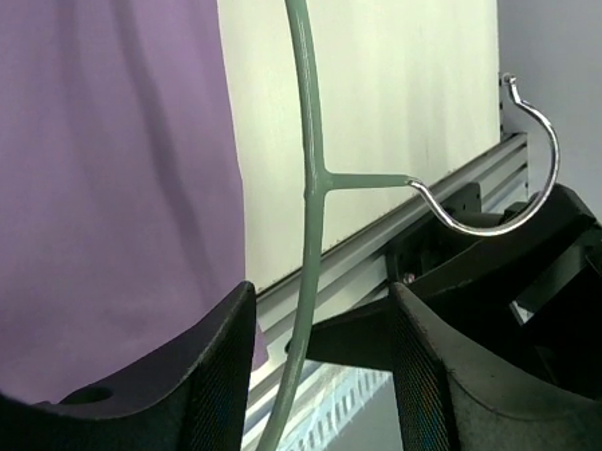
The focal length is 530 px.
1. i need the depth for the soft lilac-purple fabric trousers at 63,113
Looking through the camera, the soft lilac-purple fabric trousers at 63,113 is about 196 mm away.
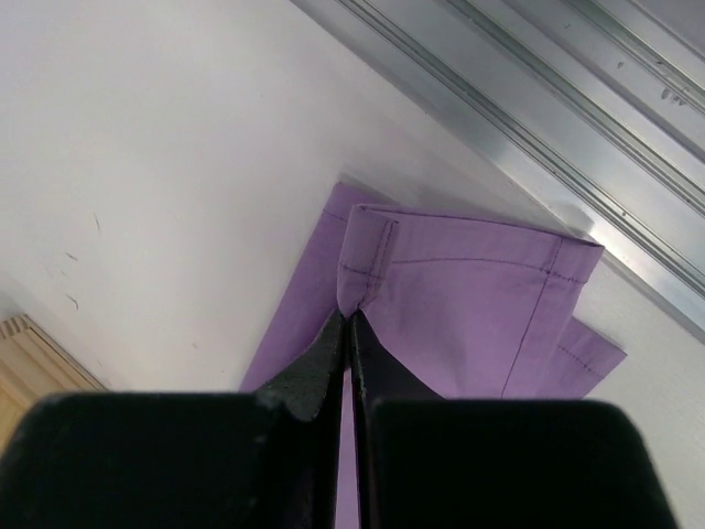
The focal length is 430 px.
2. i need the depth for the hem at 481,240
Looking through the camera, the hem at 481,240 is about 237 mm away.
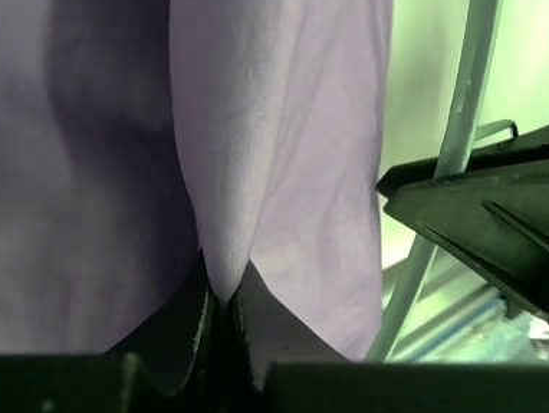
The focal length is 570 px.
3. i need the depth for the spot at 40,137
Looking through the camera, the spot at 40,137 is about 141 mm away.
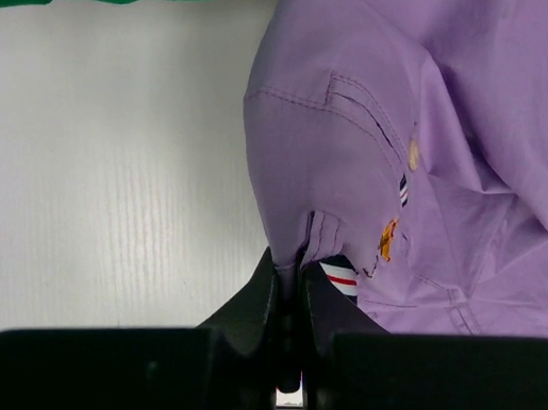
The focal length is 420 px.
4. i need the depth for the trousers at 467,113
Looking through the camera, the trousers at 467,113 is about 251 mm away.
